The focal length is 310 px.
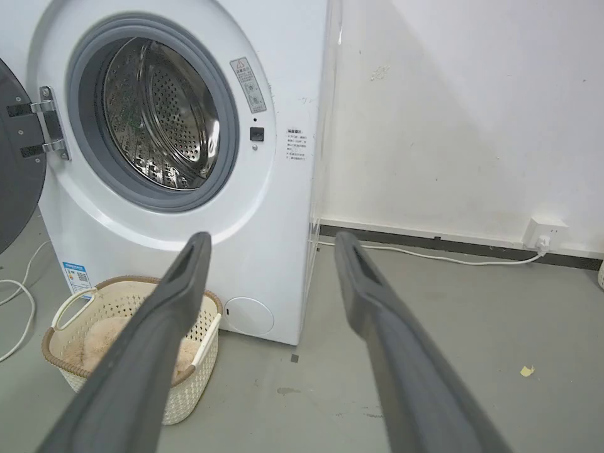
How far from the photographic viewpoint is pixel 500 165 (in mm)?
972

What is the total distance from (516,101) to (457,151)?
0.614 ft

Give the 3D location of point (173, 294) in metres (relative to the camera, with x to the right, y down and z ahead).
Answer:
(-0.036, 0.019, 0.083)

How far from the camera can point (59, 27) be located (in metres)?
0.460

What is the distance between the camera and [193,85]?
0.772 metres

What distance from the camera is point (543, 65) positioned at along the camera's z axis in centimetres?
84.0

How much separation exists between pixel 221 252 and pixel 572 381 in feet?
2.602

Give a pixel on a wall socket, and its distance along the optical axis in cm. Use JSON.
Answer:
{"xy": [545, 230], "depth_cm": 101.3}

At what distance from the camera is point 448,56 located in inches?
33.80

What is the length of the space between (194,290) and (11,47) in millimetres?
700

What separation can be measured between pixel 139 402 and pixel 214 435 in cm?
59.9

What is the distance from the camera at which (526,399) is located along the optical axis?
2.163 feet

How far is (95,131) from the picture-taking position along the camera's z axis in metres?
0.574

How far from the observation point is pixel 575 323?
2.811 ft

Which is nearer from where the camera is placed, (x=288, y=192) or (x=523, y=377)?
(x=288, y=192)

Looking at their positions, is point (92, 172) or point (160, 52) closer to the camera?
point (92, 172)

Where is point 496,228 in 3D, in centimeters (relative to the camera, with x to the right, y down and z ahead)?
(62.0, 0.6, 106.7)

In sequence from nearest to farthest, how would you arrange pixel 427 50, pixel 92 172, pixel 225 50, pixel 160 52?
pixel 225 50 → pixel 92 172 → pixel 160 52 → pixel 427 50
